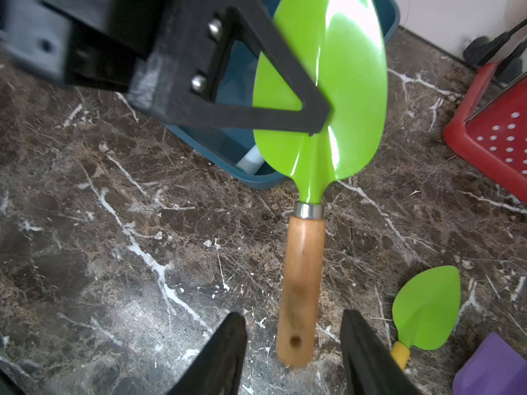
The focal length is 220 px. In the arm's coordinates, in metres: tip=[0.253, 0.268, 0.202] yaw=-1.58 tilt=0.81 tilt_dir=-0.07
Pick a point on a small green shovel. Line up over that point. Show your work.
Small green shovel: at (425, 310)
Spot straight below the gripper: (291, 313)
Gap right in the picture ≈ 0.175 m
Gap up in the picture ≈ -0.014 m
Picture right, in the arm's axes = (cos(yaw), sin(yaw)) = (cos(-1.58), sin(-1.58)) = (-0.009, -1.000)
Picture up, in the arm's axes = (-sin(yaw), cos(yaw)) = (1.000, -0.009)
Move = gap right × picture right + gap up × picture up = 0.175 × (-0.009, -1.000) + (-0.014) × (1.000, -0.009) = (-0.016, -0.175) m
Goal = tip + move = (0.253, 0.268) + (-0.016, -0.175) = (0.237, 0.093) m
Length of the move = √((-0.016)² + (-0.175)²) = 0.176 m
Lined up already (within 0.02 m)? 0.176 ≥ 0.02, so no
